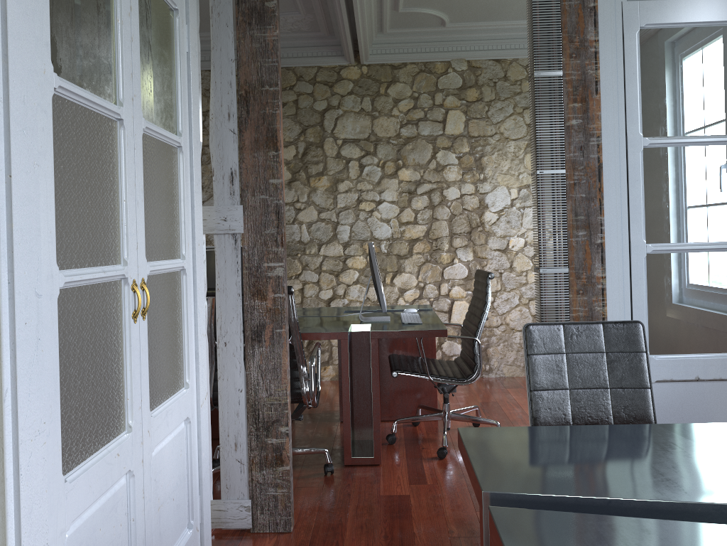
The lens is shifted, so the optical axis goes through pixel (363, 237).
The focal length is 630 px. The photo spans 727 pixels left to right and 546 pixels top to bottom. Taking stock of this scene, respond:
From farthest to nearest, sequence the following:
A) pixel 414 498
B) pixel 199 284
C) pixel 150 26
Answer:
pixel 414 498 > pixel 199 284 > pixel 150 26

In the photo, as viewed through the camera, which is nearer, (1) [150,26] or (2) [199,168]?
(1) [150,26]

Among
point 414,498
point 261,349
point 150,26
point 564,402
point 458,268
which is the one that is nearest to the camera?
point 150,26

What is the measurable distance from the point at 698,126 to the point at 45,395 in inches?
98.4

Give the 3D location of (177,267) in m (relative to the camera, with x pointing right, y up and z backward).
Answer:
(-0.63, -0.10, -2.14)

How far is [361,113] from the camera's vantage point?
5.54 meters

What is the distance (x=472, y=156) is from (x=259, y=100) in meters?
3.17

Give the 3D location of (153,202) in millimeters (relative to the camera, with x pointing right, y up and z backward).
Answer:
(-656, 109, -1965)

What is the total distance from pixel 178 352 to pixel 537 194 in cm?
151

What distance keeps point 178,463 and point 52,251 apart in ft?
3.52

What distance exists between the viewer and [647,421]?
2150mm

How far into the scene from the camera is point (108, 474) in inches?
61.3

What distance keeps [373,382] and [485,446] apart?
175cm

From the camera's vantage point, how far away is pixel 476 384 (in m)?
5.26

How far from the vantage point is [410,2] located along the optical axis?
15.5ft

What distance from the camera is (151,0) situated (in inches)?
78.6

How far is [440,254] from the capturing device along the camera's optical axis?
18.1ft

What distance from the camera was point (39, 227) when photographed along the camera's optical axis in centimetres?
126

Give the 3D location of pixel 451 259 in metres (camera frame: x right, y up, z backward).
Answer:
(0.77, -0.19, -5.51)

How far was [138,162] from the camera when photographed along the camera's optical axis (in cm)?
181

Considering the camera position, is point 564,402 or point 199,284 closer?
point 564,402

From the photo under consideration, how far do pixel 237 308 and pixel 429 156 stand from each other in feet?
10.6

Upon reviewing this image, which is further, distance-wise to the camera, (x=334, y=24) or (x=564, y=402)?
(x=334, y=24)
